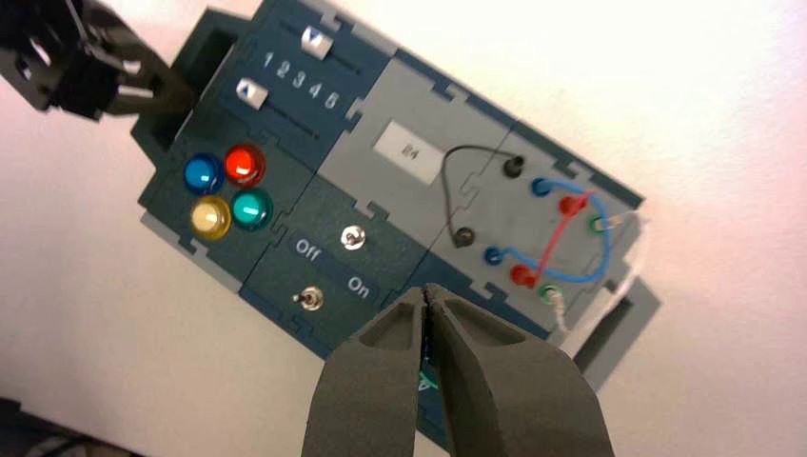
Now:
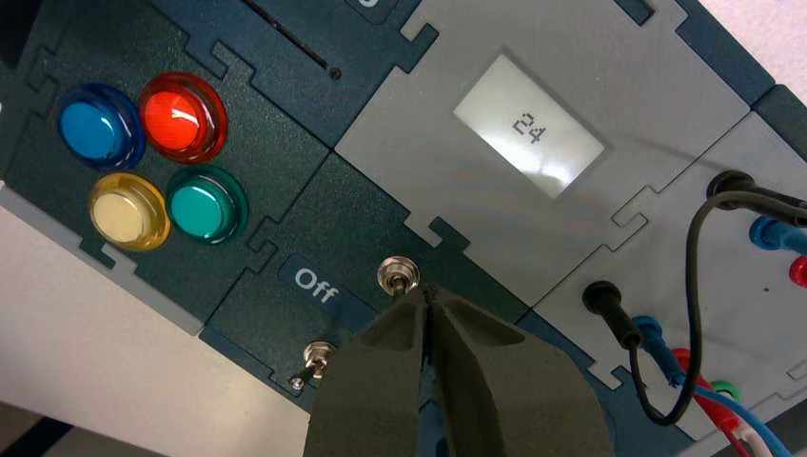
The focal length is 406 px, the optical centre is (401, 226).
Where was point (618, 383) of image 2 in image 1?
[491, 294]
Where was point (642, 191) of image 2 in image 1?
[471, 175]
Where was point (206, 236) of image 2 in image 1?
[250, 226]
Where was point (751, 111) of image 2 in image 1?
[511, 131]
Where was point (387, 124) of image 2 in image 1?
[342, 157]
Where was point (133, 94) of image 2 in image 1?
[221, 156]
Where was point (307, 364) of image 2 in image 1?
[303, 300]
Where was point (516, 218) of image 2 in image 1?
[411, 197]
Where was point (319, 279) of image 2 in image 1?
[310, 245]
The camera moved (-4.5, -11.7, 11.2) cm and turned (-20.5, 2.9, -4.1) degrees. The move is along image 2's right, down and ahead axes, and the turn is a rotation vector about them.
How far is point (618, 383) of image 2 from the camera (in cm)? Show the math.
Match in image 1: (491, 294)
Lens distortion: small
Without the rotation = (491, 294) rotated by (20.5, -2.9, 4.1) degrees = (470, 153)
Parallax in y = 153 - 383 = -230 px
Pixels from centre = 153 - 226 = -73 px
Depth = (focal length * move down - pixels from centre * move ahead) / parallax = (406 * (-11.7) - (-73) * 11.2) / (-230) = (-4750.2 - (-817.6)) / (-230) = -3932.6 / (-230) = 17.1 cm
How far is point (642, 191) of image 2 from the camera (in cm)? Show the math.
Match in image 1: (471, 175)
Lens distortion: small
Without the rotation = (471, 175) rotated by (20.5, -2.9, 4.1) degrees = (466, 20)
Parallax in x = 466 - 642 = -176 px
Pixels from centre = 466 - 401 = 65 px
Depth = (focal length * move right - pixels from centre * move ahead) / parallax = (406 * (-4.5) - 65 * 11.2) / (-176) = (-1827 - 728) / (-176) = -2555 / (-176) = 14.5 cm
